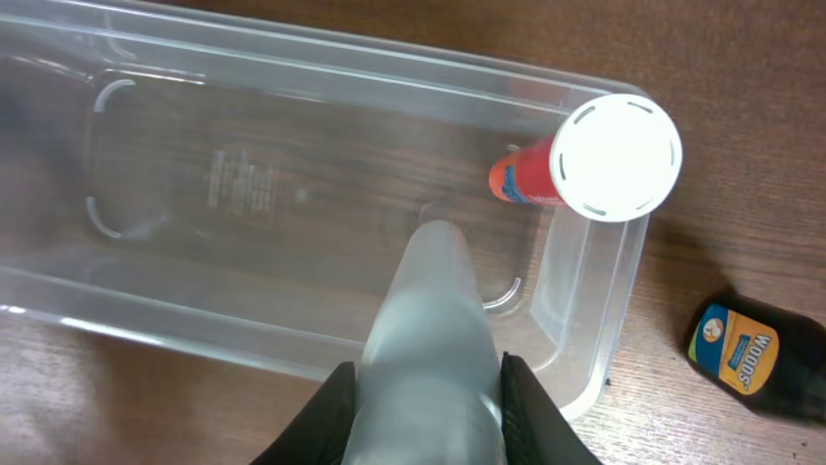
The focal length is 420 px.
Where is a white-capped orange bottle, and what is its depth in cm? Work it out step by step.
Position in the image: (616, 155)
Edge pixels: (561, 126), (625, 221)
Apparent size = √((625 - 561)² + (221 - 126)²) = 115 px
Real size ≈ 3.1 cm
Distance = focal length × real size / apparent size = 420 × 3.1 / 115 = 11.3 cm
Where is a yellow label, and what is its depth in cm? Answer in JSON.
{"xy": [749, 355], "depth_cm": 20.3}
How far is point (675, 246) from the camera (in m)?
0.250
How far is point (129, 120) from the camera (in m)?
0.266
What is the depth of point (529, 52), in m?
0.244
